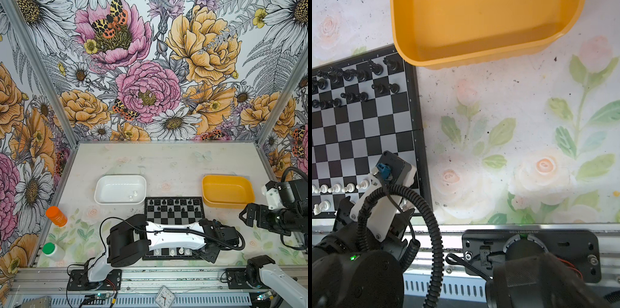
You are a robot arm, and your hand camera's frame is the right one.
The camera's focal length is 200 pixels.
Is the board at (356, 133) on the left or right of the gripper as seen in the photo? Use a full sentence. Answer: Relative to my fingers, the board at (356, 133) is on my left.
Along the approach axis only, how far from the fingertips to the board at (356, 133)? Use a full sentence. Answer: The approach-axis offset between the TCP and the board at (356, 133) is 29.8 centimetres.
